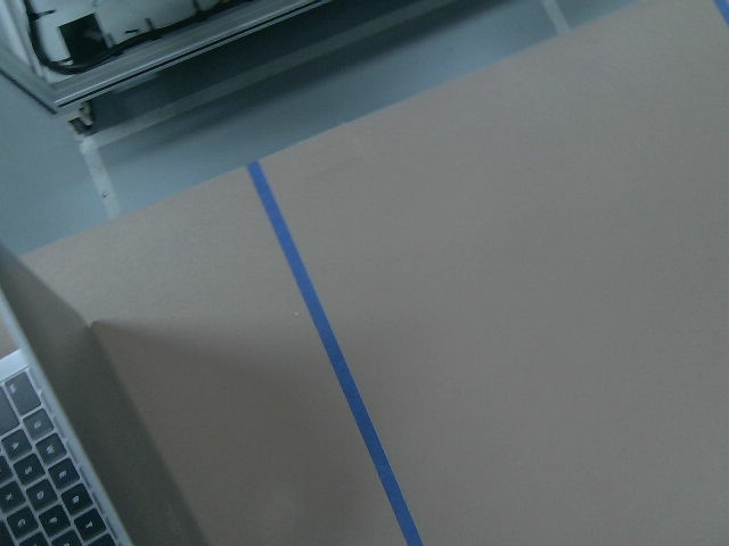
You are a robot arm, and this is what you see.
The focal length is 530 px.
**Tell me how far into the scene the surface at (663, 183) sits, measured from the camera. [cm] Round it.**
About 40 centimetres.

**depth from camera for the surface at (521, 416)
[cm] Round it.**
About 38 centimetres.

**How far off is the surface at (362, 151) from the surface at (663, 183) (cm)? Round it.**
About 23 centimetres.

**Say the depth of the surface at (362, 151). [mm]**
About 403 millimetres.

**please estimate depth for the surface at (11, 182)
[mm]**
About 1270 millimetres.

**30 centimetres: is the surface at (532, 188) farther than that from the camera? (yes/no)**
Yes.

